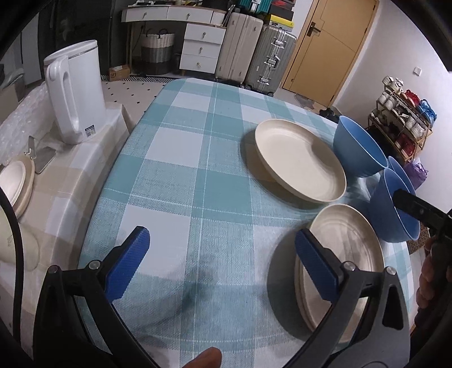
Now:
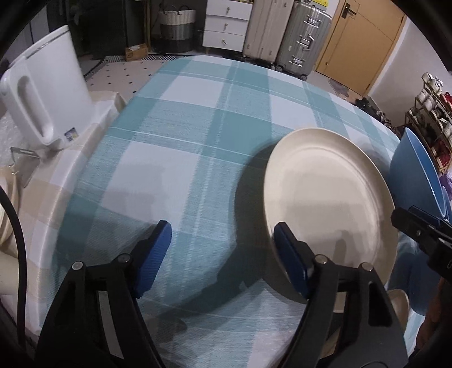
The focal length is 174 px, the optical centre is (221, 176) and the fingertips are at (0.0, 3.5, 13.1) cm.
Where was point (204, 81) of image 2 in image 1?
[197, 96]
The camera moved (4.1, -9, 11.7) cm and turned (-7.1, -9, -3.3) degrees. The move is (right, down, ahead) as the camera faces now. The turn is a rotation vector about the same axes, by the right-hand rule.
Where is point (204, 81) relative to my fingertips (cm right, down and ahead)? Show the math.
Match in image 1: (197, 96)
Lens distortion: large, but it mostly cancels out here
Corrected for the turn = (197, 96) rotated by (7.1, 9, 3.3) degrees = (229, 68)
Shift in x = 229 − 204 = 25 px
Pixels from centre = 229 − 221 = 8 px
Depth = (focal length × move right − pixels from centre × move ahead) ÷ shift = (174 × 4.1 − 8 × 11.7) ÷ 25 = (713.4 − 93.6) ÷ 25 = 619.8 ÷ 25 = 24.8 cm
Right of the camera ≈ -2.7 cm
Down from the camera ≈ -15.3 cm
Offset = (right, down, depth) − fingertips = (-2.7, -15.3, 24.8) − (0.0, 3.5, 13.1) = (-2.7, -18.8, 11.7) cm
Between the fingers? no
